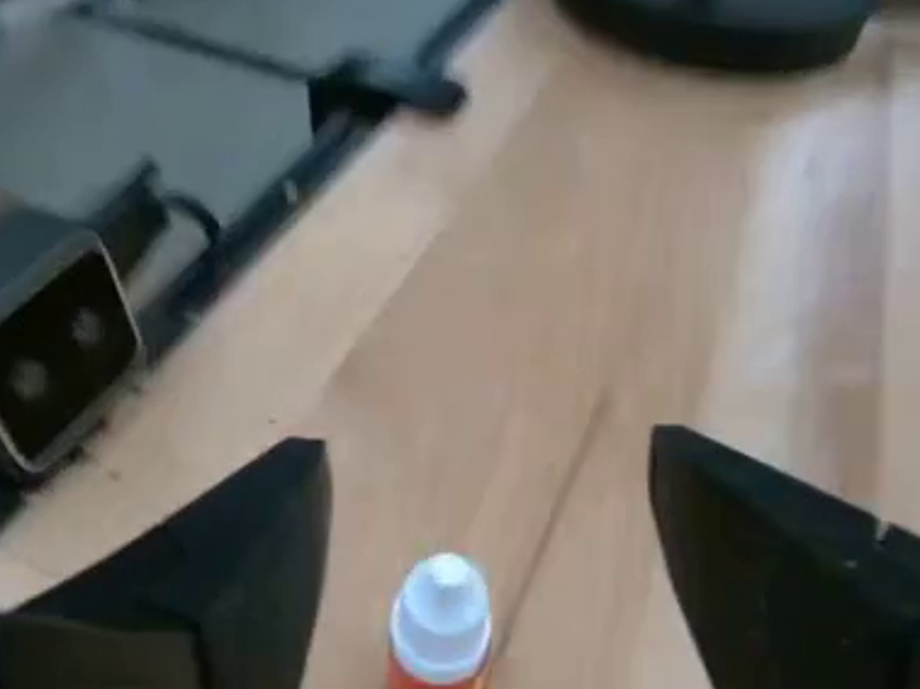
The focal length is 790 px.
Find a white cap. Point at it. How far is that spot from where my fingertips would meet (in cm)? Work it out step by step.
Where the fingertips would meet: pixel (493, 456), depth ≈ 10.9 cm
White cap: pixel (444, 597), depth ≈ 13.2 cm
Forward = object depth − fingertip depth = 13.2 − 10.9 = 2.3 cm
Right of the fingertips ≈ -0.6 cm
Down from the fingertips ≈ 2.7 cm
Distance = √(forward² + right² + down²) = √(2.3² + (-0.6)² + 2.7²) = 3.6 cm
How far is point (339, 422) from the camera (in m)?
0.20
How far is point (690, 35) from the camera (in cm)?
34.2
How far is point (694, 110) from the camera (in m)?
0.33
